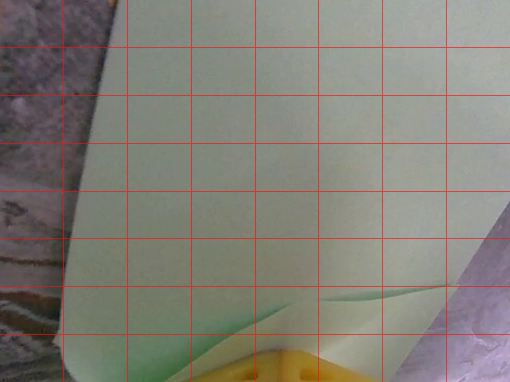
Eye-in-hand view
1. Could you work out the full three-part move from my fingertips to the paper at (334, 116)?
Right 0.8 centimetres, then up 5.4 centimetres, then back 0.4 centimetres
